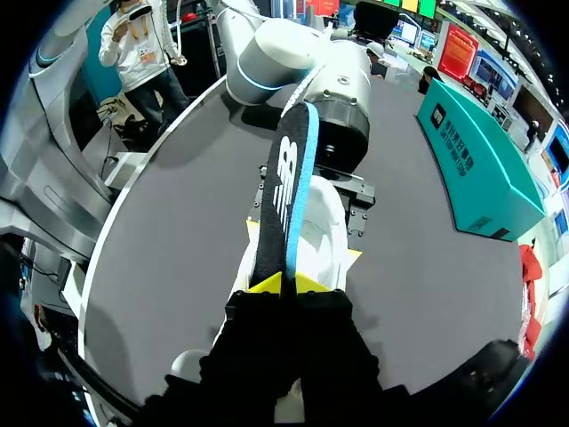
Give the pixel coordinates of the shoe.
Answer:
[319, 238]

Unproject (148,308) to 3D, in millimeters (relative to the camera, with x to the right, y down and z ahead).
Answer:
(-190, 141, 175)

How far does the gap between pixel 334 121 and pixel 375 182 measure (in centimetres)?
18.3

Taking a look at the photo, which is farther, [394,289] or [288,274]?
[394,289]

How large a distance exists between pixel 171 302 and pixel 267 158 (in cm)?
26.1

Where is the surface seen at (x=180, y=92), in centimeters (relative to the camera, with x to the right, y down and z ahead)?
(-80.0, -83.1, 105.1)

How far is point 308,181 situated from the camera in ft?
0.332

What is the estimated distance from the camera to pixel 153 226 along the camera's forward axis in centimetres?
24.0

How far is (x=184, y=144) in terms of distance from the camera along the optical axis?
0.334 m

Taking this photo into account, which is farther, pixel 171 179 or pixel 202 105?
pixel 202 105

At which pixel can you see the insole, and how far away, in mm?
[289, 187], 111 mm

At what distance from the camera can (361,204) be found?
0.193 metres

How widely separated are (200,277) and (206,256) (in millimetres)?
29

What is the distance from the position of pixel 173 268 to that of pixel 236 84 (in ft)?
0.996

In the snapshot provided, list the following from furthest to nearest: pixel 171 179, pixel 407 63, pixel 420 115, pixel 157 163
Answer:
1. pixel 407 63
2. pixel 420 115
3. pixel 157 163
4. pixel 171 179

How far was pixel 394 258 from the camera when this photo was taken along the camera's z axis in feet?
0.712

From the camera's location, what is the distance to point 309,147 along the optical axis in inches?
3.90

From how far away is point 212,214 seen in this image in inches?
9.88

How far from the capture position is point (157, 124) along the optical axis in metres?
1.072
